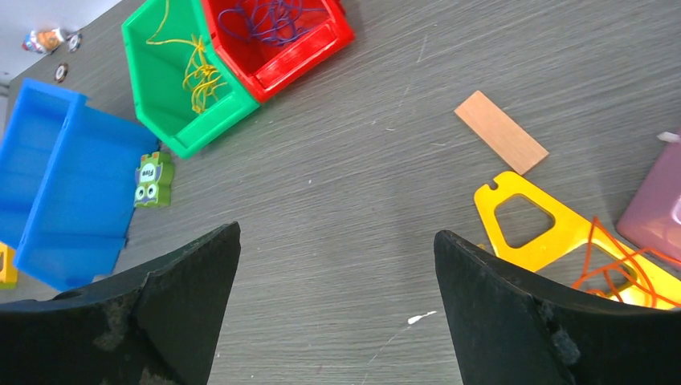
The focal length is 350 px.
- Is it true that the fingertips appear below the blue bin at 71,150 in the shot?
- yes
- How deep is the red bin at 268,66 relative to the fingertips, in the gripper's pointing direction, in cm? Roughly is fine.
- 24 centimetres
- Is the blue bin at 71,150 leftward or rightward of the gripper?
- left
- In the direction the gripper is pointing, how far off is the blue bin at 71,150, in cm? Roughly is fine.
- 20 centimetres
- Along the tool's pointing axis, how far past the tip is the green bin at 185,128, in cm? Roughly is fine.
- 22 centimetres
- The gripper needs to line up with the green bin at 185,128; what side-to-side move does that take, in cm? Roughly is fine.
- left: 17 centimetres
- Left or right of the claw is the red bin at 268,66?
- left
